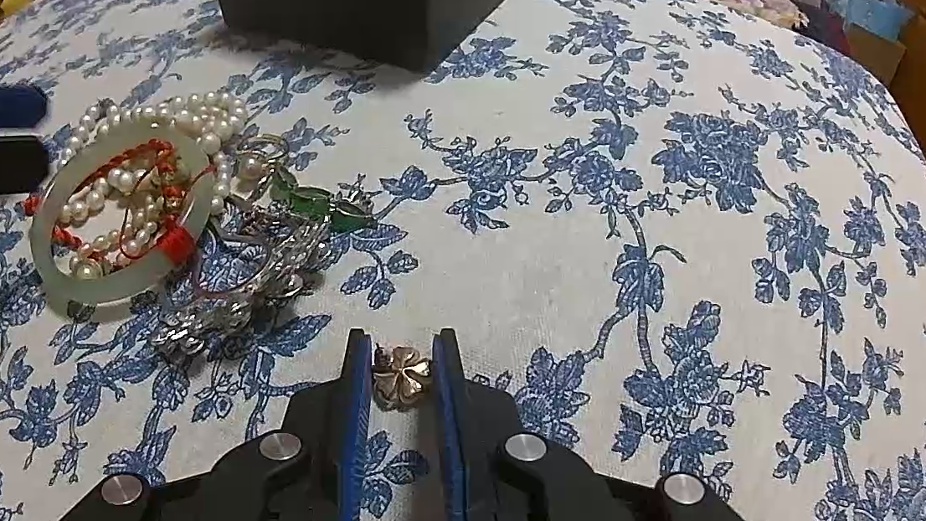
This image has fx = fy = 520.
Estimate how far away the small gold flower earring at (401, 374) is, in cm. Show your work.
Actual size ≈ 1.6 cm
Endpoints: (400, 410), (402, 346)
Size in pixels = √((402 − 400)² + (410 − 346)²) = 64 px
Depth = focal length × actual size ÷ size in pixels = 520 × 1.6 ÷ 64 = 13.0 cm
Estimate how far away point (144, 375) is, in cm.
12.8
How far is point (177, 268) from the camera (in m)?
0.15
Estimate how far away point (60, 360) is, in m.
0.13
